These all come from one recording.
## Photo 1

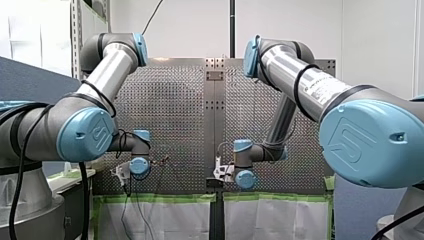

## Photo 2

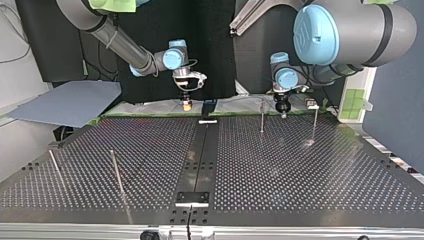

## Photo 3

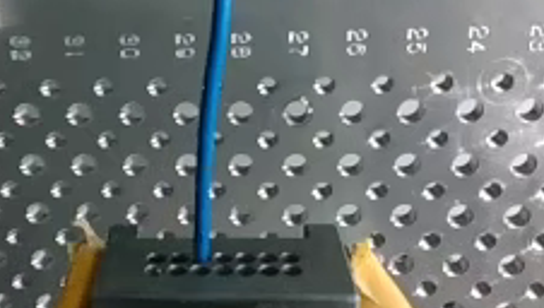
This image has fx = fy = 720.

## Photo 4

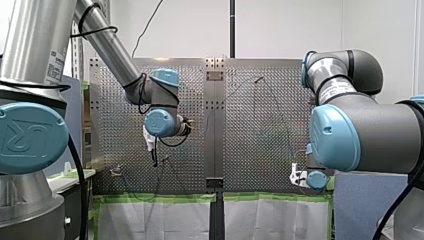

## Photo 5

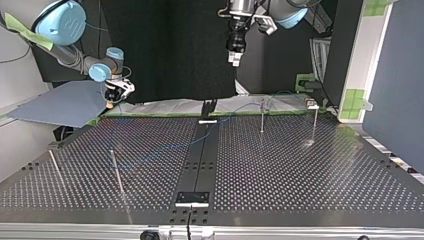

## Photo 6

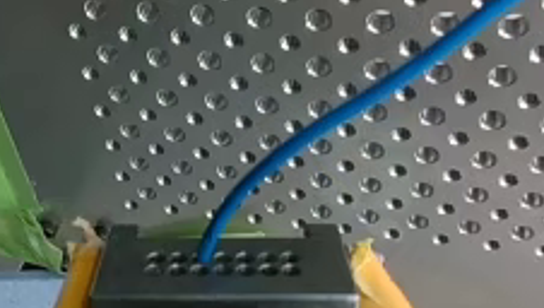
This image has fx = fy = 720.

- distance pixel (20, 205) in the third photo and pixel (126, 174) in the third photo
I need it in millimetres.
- Just about 45 mm.
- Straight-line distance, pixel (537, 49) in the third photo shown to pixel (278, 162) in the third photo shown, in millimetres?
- approx 96 mm
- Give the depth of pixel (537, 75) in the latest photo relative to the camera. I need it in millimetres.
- The camera is 250 mm from pixel (537, 75) in the latest photo.
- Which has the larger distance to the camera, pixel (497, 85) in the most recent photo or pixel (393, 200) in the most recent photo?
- Farther: pixel (393, 200) in the most recent photo
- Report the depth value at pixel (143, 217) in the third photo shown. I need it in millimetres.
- Looks like 277 mm.
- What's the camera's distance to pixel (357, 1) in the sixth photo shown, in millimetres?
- Around 241 mm.
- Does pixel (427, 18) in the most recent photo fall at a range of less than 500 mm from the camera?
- Yes.
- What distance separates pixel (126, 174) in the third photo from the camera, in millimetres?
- I'd estimate 271 mm.
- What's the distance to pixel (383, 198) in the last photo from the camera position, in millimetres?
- Close to 307 mm.
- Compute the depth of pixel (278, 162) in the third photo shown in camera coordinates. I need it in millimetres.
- Around 269 mm.
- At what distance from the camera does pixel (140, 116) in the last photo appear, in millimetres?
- Close to 298 mm.
